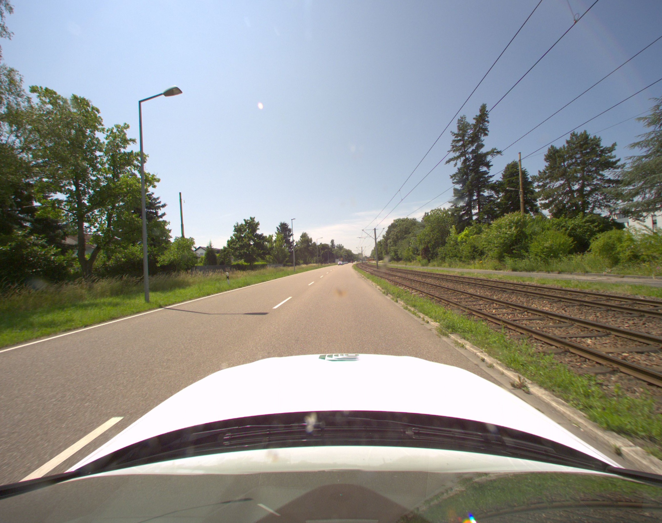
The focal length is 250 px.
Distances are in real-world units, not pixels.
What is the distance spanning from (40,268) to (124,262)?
559cm

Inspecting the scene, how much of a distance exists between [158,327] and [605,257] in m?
24.5

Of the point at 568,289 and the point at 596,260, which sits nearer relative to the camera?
the point at 568,289

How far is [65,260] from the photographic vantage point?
1664cm

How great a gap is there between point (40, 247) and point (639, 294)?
30.0m

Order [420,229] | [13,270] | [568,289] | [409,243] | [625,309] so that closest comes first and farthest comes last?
[625,309]
[568,289]
[13,270]
[420,229]
[409,243]

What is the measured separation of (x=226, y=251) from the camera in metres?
42.4

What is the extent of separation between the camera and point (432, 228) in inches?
1914

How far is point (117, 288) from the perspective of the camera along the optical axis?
12.6 meters

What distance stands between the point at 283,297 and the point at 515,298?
9156 millimetres

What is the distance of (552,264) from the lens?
19.2m

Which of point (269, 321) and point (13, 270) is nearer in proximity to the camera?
point (269, 321)

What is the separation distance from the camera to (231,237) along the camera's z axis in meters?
42.3

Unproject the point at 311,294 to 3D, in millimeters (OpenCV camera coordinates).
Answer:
(-1163, 1680, 12222)

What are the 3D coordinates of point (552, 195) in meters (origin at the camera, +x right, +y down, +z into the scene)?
(28.44, -8.32, 32.48)

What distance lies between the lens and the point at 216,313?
8.06 meters

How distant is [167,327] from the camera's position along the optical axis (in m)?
6.34

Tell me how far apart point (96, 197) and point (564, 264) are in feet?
103

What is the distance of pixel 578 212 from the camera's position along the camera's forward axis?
31600 mm

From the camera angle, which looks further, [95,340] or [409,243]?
[409,243]

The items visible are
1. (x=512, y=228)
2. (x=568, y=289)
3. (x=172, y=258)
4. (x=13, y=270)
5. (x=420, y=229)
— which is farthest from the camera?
(x=420, y=229)

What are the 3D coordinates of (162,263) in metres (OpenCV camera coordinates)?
(-15.63, 0.30, 22.39)

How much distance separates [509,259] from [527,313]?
2010 centimetres
